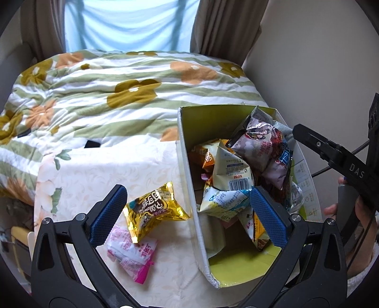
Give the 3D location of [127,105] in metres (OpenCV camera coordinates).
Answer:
(-0.290, -0.184, 0.618)

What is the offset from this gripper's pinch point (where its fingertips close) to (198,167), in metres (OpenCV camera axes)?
(0.021, 0.017, 0.210)

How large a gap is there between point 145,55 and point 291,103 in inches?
41.99

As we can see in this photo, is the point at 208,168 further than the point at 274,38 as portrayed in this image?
No

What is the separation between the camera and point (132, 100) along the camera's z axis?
0.64m

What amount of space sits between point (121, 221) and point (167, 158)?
0.18m

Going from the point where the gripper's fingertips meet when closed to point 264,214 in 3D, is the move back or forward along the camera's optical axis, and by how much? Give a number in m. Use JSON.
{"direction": "back", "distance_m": 0.045}

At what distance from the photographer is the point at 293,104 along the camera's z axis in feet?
2.43

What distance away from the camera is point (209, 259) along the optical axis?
208mm

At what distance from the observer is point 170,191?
0.27 metres

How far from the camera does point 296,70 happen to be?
0.65 metres

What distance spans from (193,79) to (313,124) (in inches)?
30.24

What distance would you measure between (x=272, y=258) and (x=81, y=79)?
3.618 feet

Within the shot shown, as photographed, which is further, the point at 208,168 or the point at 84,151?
the point at 84,151

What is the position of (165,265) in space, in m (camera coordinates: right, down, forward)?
(-0.048, 0.239, 0.214)

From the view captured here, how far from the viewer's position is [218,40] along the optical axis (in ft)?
3.41

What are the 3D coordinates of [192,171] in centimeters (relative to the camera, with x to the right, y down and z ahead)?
(0.5, 5.9, 33.3)

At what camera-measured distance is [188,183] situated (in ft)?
0.64

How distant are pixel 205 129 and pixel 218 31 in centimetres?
116.9

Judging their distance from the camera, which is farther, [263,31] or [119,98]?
[263,31]

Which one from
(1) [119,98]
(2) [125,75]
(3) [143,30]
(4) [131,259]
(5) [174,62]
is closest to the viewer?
(4) [131,259]

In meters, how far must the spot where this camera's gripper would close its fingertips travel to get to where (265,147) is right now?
0.14

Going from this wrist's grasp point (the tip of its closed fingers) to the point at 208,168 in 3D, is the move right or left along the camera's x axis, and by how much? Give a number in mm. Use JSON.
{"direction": "right", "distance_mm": 33}

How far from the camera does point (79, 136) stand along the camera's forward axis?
0.51 m

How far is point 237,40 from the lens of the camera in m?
1.03

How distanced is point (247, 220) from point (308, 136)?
166mm

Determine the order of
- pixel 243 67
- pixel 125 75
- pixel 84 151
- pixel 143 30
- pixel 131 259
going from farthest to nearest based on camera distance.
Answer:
1. pixel 243 67
2. pixel 143 30
3. pixel 125 75
4. pixel 84 151
5. pixel 131 259
